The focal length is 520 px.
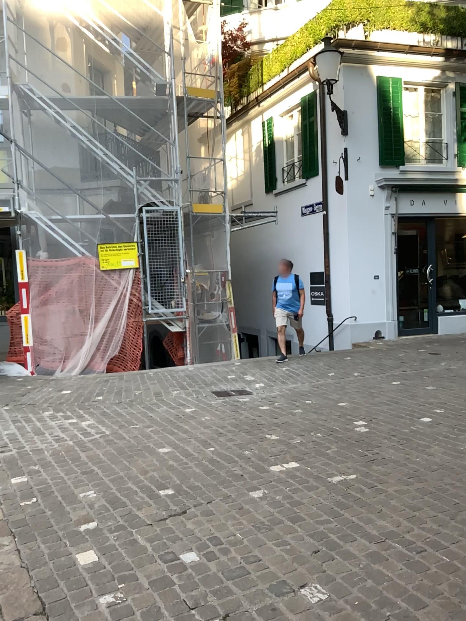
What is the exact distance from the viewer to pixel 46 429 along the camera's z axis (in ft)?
16.1

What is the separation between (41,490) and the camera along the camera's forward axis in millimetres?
3404

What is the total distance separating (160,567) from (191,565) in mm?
146

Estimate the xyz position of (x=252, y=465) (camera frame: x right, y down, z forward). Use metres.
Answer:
(0.15, 1.15, 3.68)

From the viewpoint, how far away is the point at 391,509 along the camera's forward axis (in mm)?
2881

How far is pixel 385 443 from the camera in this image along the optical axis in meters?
4.07

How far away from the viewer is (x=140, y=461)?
389cm

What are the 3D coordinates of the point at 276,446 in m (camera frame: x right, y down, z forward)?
(0.36, 1.13, 4.11)

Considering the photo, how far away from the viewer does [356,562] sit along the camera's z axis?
2.36 m

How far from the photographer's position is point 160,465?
3.76 m

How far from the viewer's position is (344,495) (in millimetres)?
3109

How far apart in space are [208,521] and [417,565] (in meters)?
1.10

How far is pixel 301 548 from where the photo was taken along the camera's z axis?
8.23 feet

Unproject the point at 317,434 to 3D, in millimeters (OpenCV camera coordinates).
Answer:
(733, 1113, 4410)
